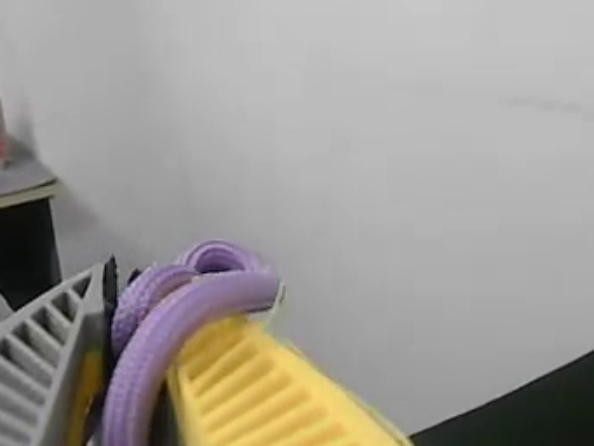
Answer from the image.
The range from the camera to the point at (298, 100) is 4.4 feet.
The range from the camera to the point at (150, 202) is 6.8 feet.
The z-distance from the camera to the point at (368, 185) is 4.1 feet.
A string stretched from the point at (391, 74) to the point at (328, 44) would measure 0.5 feet.
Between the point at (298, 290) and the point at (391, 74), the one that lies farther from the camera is the point at (298, 290).
